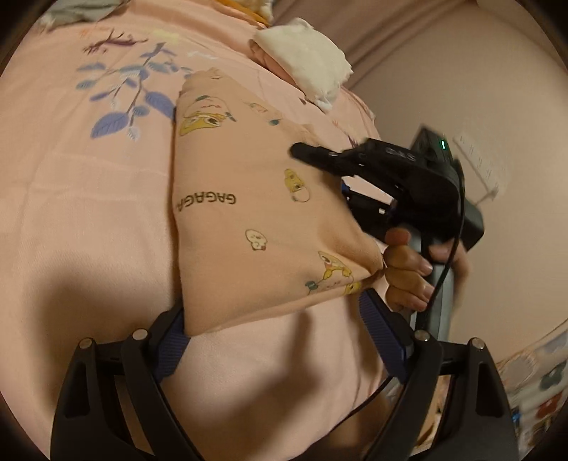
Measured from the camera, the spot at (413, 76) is 100.2 centimeters away.
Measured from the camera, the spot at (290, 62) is 41.1 centimeters away.
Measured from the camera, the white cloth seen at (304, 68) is 42.5 centimeters away.
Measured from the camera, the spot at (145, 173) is 11.1 centimeters away.
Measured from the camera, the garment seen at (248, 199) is 12.7 centimeters away.
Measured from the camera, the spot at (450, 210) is 12.6 centimeters away.
